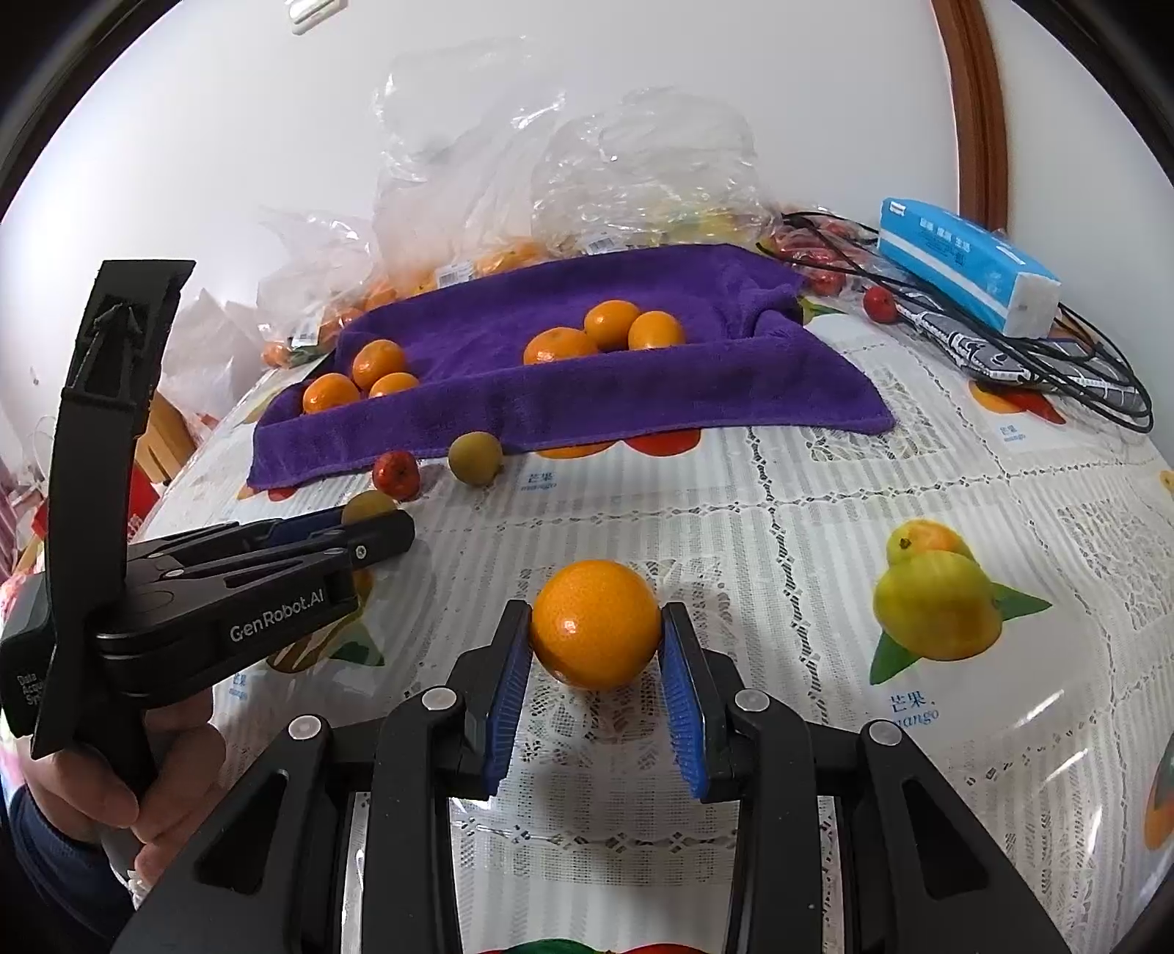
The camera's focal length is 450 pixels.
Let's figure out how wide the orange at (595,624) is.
3.2 centimeters
